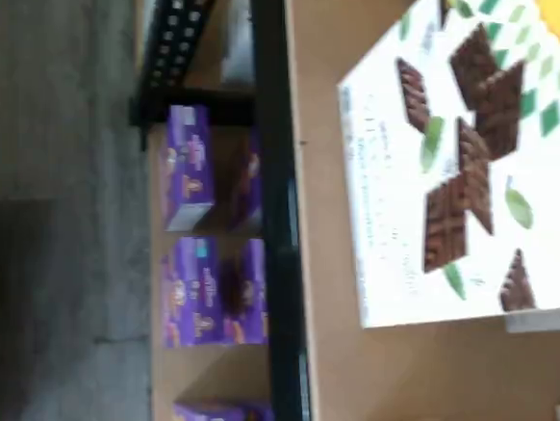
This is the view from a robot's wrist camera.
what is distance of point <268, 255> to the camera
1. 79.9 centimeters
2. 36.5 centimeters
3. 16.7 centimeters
2.
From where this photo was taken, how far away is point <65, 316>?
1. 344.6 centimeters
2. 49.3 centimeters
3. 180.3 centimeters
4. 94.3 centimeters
4.
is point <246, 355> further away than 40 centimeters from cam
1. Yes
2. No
1.
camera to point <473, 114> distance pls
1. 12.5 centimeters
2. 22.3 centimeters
2.
